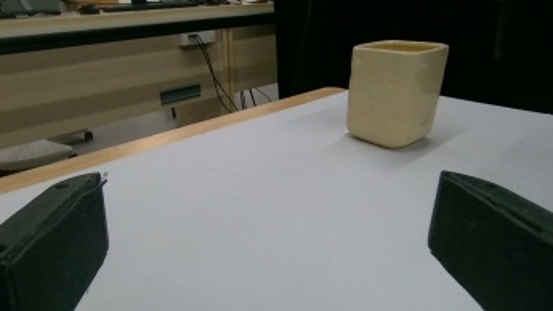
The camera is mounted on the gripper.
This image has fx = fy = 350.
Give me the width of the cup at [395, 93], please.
Maybe 3.8in.
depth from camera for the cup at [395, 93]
It's about 14.6in away.
